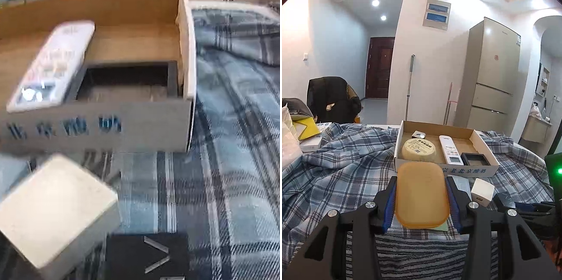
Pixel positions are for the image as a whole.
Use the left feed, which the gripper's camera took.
1. how far away is the white cube seen at column 55, row 216 from the point at column 272, row 270
Measure in cm. Leave out the unit.
9.9
2. Can you measure the point at column 20, row 274 to the point at column 38, row 54? Measure in cm. Leave out the unit.
18.8
3. Is the point at column 272, row 270 at a shallower depth than the point at column 241, row 202? Return a boolean.
true
4. Please compare the point at column 254, row 183 and the white cube seen at column 55, row 216 and say which is nearer to the camera.
white cube seen at column 55, row 216
5. Compare the point at column 152, row 56 with the point at column 20, row 274: which one is closer to the camera?
point at column 20, row 274
6. Range to the point at column 179, row 164? Measure in cm. Leave out the unit.
17.9
